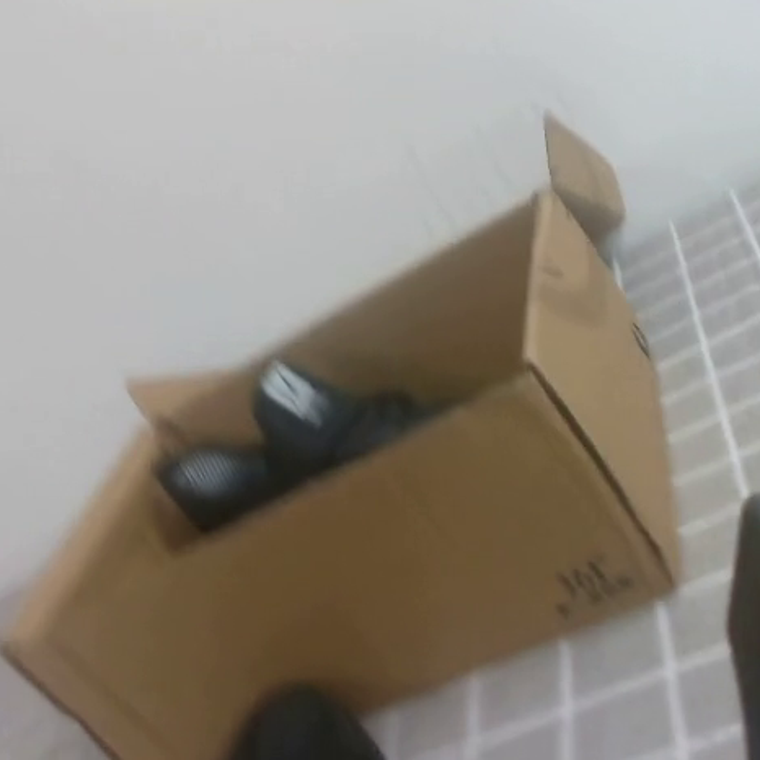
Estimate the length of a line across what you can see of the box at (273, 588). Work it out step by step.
True size ≈ 36.7 cm
Edges: (68, 710), (653, 363)
Size in the image = √((653 - 68)² + (710 - 363)²) = 680 px
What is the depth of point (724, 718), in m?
0.363
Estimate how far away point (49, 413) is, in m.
0.893
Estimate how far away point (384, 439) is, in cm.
55.6
